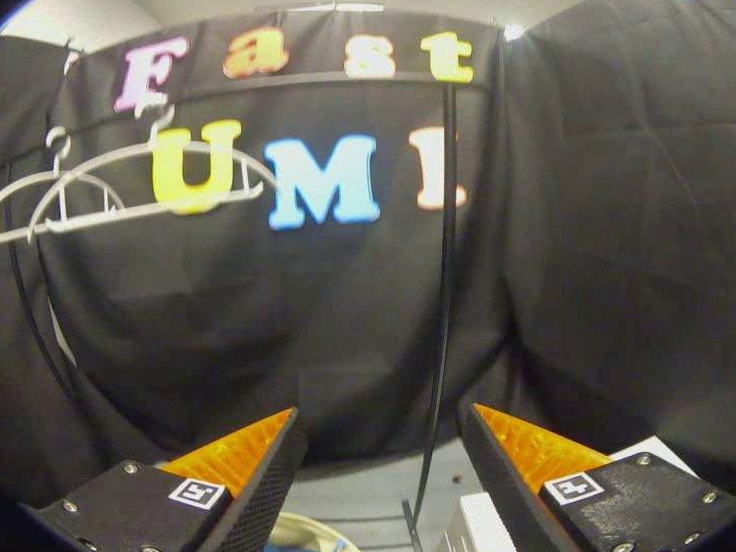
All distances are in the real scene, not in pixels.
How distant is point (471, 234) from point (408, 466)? about 105.1 cm
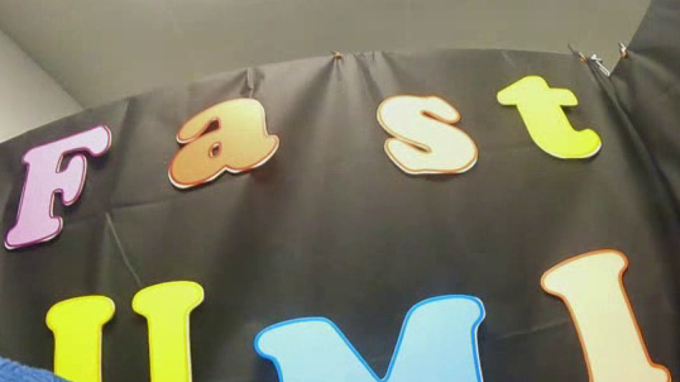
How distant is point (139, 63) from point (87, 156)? about 182.5 cm
